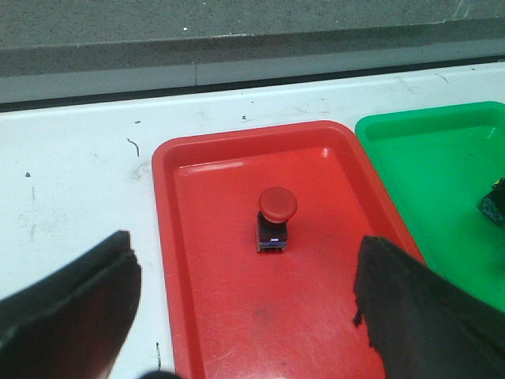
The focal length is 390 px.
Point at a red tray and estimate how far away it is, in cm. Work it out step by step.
Pixel: (253, 315)
Edges: (165, 271), (413, 242)
Apparent span = sqrt((413 - 165)^2 + (271 - 242)^2) = 250 px
Real span: about 25.9 cm
Distance = focal length * real span / apparent span = 390 * 25.9 / 250 = 40.4 cm
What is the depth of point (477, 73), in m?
0.667
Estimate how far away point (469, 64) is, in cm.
69.4
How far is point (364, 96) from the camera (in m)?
0.605
